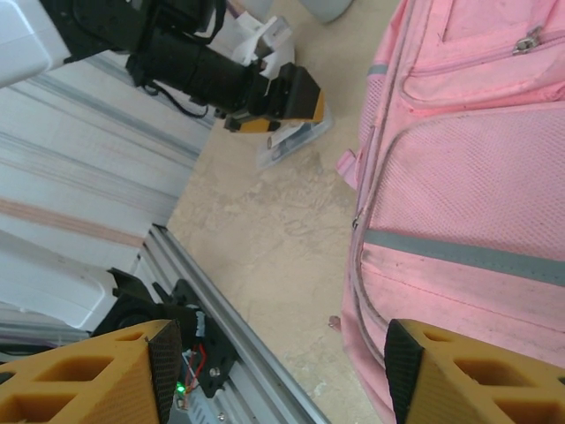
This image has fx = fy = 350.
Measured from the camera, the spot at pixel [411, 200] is 21.8 cm away.
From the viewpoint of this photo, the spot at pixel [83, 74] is 59.2 cm away.
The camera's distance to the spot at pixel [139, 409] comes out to 7.0 cm.
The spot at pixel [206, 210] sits 60.4 cm from the camera.
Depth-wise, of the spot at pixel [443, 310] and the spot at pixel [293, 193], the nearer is the spot at pixel [443, 310].
